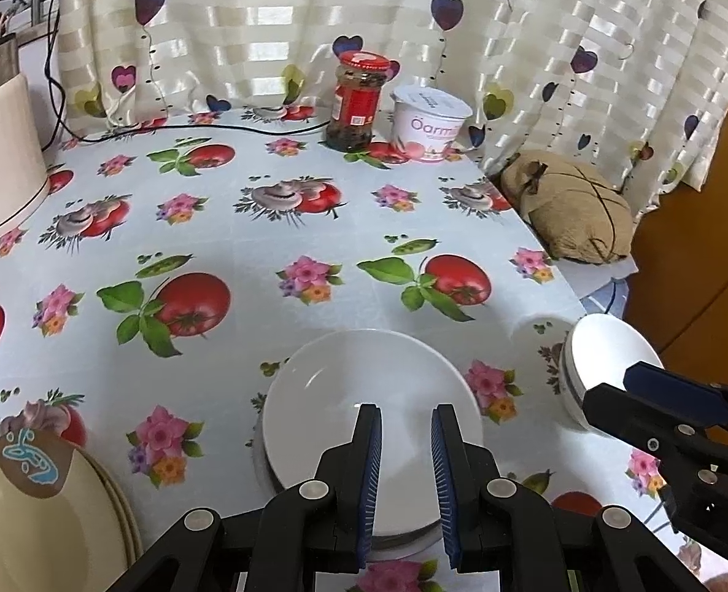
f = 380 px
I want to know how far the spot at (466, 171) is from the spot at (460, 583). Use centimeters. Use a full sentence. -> The actual distance between the spot at (466, 171) and the spot at (460, 583) is close to 50 centimeters.
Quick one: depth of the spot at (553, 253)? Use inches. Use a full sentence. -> The camera sees the spot at (553, 253) at a depth of 24 inches.
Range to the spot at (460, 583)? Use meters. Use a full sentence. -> The depth of the spot at (460, 583) is 0.18 meters.
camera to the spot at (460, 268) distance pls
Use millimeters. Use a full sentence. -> Along the camera's viewing axis, the spot at (460, 268) is 368 millimeters out.
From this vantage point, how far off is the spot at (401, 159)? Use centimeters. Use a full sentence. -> The distance between the lens and the spot at (401, 159) is 50 centimeters.
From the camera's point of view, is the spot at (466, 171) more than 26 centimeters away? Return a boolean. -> True
